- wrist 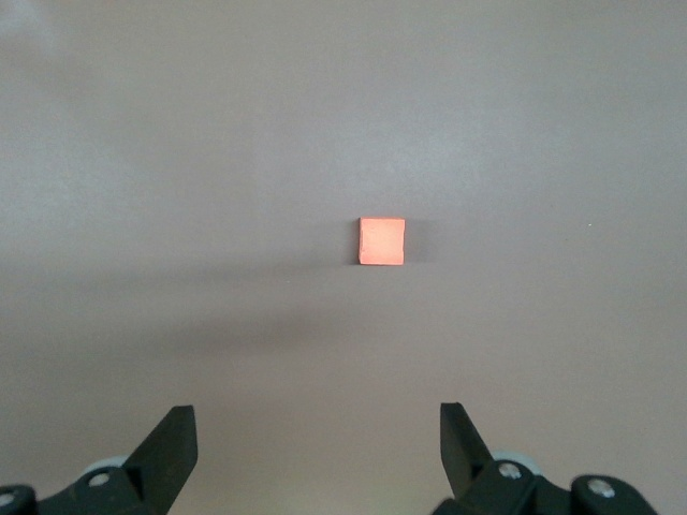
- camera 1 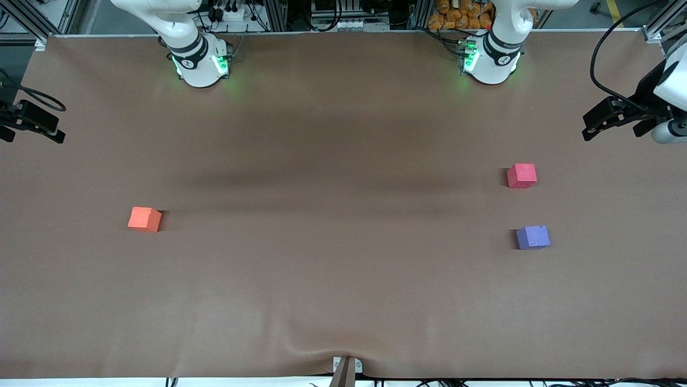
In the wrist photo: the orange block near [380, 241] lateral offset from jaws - 6.4 cm to the right
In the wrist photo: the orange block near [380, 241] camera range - 59.2 cm
